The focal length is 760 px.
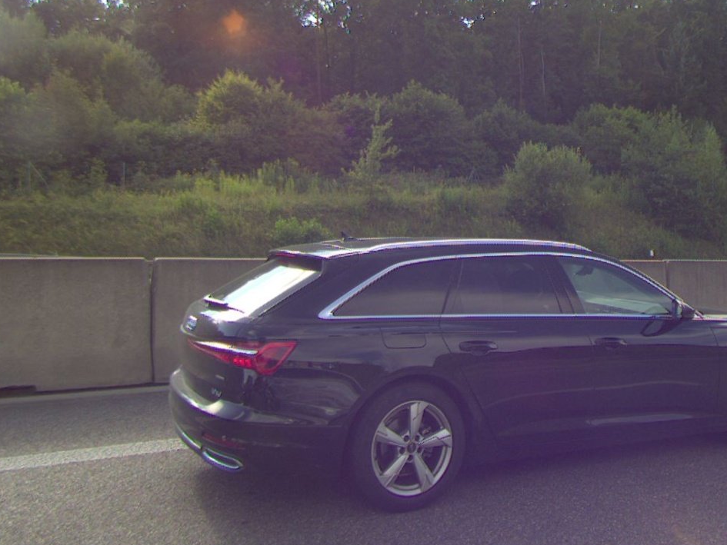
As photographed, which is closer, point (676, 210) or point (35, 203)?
point (35, 203)

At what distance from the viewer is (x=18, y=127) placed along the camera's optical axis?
114ft

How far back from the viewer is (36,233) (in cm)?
2696

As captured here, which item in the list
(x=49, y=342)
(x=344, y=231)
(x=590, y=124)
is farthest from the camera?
(x=590, y=124)

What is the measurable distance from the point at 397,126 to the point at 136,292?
3766 centimetres

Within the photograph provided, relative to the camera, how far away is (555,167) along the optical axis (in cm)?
3657

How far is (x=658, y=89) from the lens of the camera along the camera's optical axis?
75655mm

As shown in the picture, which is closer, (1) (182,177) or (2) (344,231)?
(2) (344,231)

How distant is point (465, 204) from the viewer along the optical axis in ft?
120

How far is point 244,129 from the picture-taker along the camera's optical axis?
39.7m

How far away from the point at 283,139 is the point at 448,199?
32.1 ft

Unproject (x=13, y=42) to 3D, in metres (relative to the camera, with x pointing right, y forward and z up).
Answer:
(-24.29, 55.25, 15.54)

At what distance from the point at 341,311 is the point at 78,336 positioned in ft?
13.5

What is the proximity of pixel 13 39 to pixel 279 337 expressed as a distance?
58787 millimetres

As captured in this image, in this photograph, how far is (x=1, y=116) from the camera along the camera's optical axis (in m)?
34.5

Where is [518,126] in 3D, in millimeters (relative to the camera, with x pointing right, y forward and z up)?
(10040, 47541, 9024)

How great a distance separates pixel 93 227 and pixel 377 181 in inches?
643

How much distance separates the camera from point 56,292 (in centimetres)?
730

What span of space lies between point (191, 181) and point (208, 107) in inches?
461

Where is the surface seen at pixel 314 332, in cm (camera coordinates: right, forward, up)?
(-24, 396, -29)

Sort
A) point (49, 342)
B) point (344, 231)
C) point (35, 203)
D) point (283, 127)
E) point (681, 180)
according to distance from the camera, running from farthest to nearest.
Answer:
point (681, 180) > point (283, 127) > point (344, 231) > point (35, 203) > point (49, 342)

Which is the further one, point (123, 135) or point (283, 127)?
point (283, 127)

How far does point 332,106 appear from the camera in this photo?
43937mm
